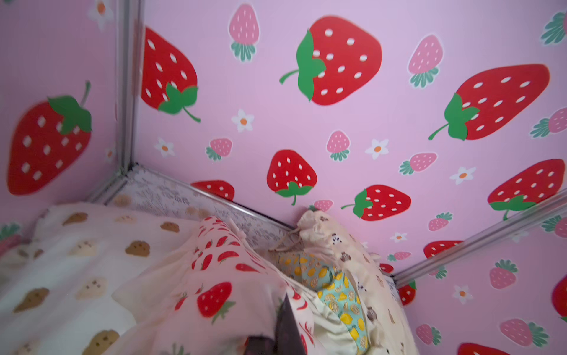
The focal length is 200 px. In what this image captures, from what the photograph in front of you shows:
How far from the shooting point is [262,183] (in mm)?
671

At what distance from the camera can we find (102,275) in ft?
1.041

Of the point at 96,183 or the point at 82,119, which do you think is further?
the point at 96,183

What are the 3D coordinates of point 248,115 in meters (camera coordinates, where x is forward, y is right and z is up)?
(0.519, -0.076, 0.165)

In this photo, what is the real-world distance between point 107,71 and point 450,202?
992 millimetres

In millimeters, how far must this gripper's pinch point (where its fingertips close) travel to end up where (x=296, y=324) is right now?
25

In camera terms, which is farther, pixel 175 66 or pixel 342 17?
pixel 175 66

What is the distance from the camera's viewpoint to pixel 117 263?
341mm

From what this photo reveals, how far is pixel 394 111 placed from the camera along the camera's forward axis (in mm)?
498

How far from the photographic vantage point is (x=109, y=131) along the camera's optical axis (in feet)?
1.625

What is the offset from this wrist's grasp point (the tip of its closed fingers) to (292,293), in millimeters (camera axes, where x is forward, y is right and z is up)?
(46, 11, -23)

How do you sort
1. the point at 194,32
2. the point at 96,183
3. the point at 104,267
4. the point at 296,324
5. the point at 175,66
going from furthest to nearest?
the point at 96,183 > the point at 175,66 > the point at 194,32 > the point at 104,267 > the point at 296,324

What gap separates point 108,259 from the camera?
33.8 centimetres

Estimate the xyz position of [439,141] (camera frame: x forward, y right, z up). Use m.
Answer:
(0.532, 0.436, 0.106)

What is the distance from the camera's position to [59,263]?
303 millimetres

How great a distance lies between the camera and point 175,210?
58.1cm

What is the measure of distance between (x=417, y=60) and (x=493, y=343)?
2.625 ft

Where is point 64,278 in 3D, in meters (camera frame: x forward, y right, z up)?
(0.292, -0.316, -0.131)

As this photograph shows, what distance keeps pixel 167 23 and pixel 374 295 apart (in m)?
0.732

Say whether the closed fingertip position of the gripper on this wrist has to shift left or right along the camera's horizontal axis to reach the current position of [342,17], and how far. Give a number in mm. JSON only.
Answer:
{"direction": "right", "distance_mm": 127}

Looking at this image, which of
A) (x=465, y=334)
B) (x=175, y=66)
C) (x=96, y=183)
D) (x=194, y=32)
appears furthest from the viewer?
(x=465, y=334)

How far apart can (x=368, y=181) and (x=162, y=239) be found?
58.6 cm

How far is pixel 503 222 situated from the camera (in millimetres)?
661

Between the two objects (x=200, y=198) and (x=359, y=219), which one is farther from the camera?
(x=359, y=219)

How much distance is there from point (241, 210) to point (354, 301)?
434mm

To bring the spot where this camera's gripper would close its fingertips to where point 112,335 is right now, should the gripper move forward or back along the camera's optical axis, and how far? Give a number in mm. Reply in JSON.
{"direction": "forward", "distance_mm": 181}

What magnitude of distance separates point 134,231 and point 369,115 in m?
0.594
